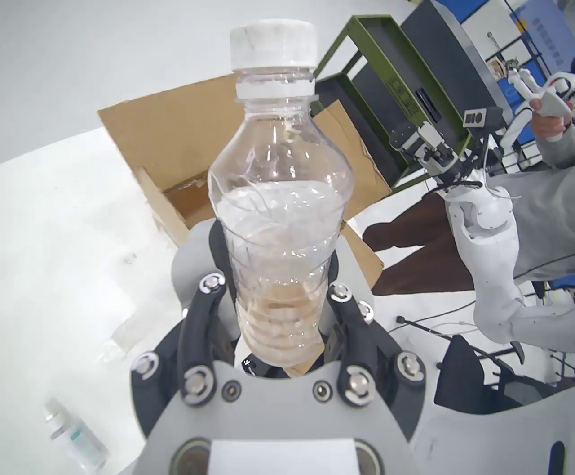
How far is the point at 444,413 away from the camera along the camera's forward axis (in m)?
0.41

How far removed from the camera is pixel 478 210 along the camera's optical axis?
16.14 inches

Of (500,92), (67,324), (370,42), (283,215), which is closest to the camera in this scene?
(283,215)

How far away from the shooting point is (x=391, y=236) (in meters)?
0.94

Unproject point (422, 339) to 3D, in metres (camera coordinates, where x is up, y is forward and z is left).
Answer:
(-0.786, 1.637, -1.119)

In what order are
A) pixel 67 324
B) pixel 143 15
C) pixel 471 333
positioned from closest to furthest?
pixel 67 324 < pixel 143 15 < pixel 471 333

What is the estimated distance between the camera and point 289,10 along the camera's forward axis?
1.87 meters

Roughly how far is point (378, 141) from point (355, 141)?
3.042ft

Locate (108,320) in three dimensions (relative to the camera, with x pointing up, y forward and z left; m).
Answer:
(-0.150, 0.382, 0.320)

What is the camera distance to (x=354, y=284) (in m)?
0.10

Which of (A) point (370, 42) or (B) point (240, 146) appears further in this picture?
(A) point (370, 42)

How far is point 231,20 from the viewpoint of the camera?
4.984ft

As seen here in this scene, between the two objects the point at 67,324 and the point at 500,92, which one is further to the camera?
the point at 500,92

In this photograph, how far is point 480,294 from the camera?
0.48m

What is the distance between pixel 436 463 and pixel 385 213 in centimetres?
168.4

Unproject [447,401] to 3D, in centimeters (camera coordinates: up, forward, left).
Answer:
(-84.8, 103.7, -87.4)

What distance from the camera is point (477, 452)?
307 millimetres

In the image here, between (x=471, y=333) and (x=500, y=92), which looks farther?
(x=471, y=333)

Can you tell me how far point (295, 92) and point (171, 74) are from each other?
5.237ft

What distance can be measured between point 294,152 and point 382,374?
86mm

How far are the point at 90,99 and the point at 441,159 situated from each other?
4.868 feet

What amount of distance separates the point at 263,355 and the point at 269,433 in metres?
0.11

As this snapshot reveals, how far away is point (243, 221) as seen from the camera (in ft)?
0.29
